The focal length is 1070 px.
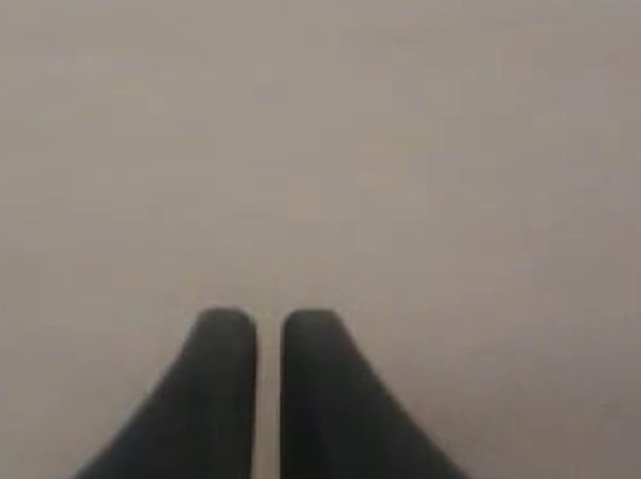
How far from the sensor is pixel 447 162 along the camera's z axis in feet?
1.67

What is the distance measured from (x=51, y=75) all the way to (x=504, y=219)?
25.2 centimetres

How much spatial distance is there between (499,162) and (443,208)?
0.05m

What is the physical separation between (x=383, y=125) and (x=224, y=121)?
0.08m

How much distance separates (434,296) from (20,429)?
16.5 cm

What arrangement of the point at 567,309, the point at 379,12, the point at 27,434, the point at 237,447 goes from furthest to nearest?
the point at 379,12, the point at 567,309, the point at 27,434, the point at 237,447

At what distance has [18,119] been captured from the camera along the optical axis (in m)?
0.53

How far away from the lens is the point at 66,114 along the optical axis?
533mm

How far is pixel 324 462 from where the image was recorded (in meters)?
0.08

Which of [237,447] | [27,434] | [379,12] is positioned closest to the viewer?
[237,447]

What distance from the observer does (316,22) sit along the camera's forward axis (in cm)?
62.2

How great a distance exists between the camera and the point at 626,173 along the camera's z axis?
50.7 cm

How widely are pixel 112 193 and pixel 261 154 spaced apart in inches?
2.93

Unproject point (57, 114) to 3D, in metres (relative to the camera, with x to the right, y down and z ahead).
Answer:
(-0.132, -0.062, 0.533)

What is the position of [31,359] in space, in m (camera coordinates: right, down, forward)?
(-0.106, 0.044, 0.397)

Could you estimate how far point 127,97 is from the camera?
54.8 cm

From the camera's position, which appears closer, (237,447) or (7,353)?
(237,447)

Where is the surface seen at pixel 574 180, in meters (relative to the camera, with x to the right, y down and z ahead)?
(0.117, -0.028, 0.501)

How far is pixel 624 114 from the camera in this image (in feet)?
1.81

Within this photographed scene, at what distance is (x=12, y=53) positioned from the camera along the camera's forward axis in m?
0.58

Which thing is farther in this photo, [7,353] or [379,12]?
[379,12]

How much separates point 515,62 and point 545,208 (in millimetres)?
137

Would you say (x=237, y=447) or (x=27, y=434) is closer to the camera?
(x=237, y=447)
